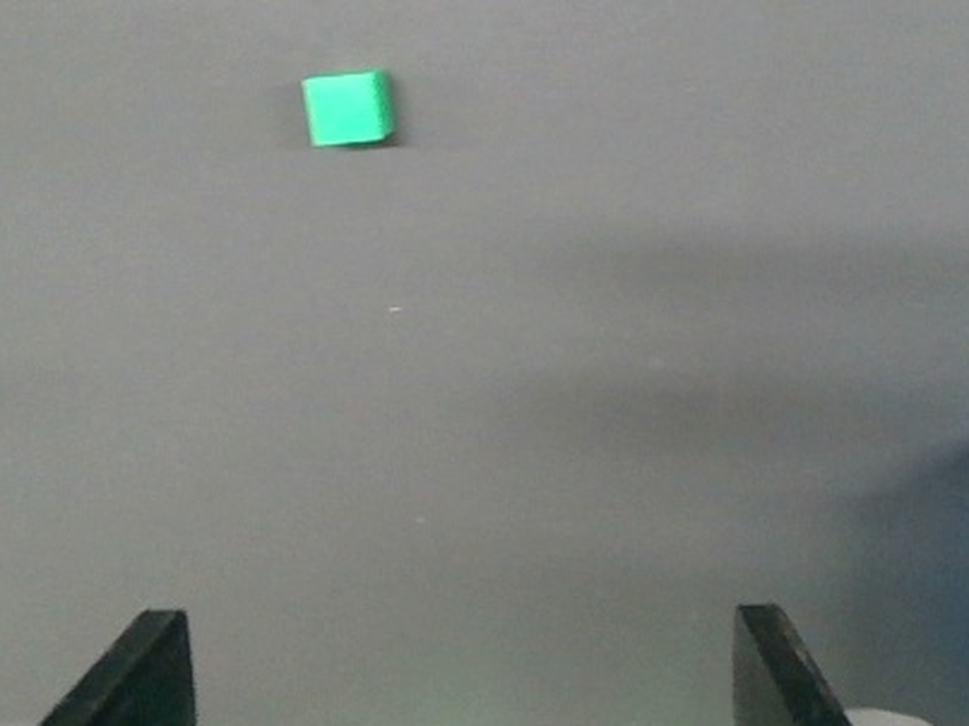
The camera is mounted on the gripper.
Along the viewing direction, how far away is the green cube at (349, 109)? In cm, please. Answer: It's 49.0 centimeters away.
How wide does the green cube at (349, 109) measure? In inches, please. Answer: 1.7 inches, roughly.
